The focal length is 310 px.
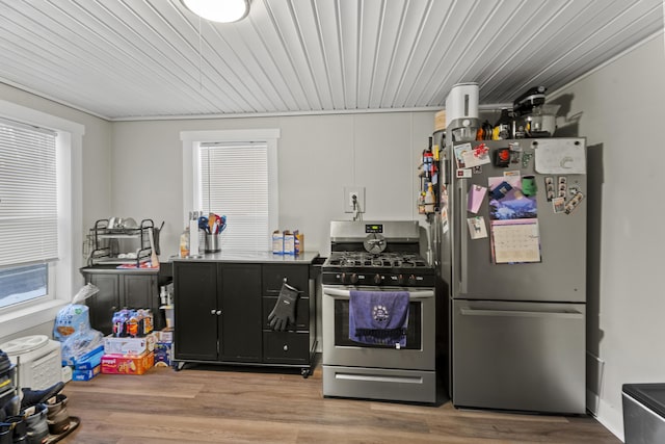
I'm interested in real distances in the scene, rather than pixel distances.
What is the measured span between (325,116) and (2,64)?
231cm

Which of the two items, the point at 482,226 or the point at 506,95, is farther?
the point at 506,95

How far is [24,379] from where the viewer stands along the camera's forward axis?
2086mm

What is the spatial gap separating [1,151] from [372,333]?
10.1ft

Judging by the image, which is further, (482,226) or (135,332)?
(135,332)

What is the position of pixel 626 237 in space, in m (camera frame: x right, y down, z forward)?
(1.76, 0.09, 1.84)

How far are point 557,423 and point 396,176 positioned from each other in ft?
7.11

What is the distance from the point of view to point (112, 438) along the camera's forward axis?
1.83 metres

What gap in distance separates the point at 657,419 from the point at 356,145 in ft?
8.40

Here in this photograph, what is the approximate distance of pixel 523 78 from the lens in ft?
7.45

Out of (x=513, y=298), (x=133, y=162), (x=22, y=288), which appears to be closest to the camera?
(x=513, y=298)

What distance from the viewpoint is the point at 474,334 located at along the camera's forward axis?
6.81ft

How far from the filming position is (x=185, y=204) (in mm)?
3133

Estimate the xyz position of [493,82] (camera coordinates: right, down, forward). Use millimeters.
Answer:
(1226, -1064, 2348)

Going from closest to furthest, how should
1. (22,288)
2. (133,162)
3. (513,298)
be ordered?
(513,298) → (22,288) → (133,162)

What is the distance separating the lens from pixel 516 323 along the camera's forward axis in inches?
79.8

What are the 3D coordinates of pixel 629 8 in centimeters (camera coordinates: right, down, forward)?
(139, -100, 144)

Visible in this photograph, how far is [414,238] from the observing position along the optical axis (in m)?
2.79

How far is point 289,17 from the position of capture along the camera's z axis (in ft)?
4.95

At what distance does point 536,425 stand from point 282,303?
1.90 m

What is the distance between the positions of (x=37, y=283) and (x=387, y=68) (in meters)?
3.38

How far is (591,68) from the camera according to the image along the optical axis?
2055 millimetres

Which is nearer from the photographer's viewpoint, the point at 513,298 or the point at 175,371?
the point at 513,298
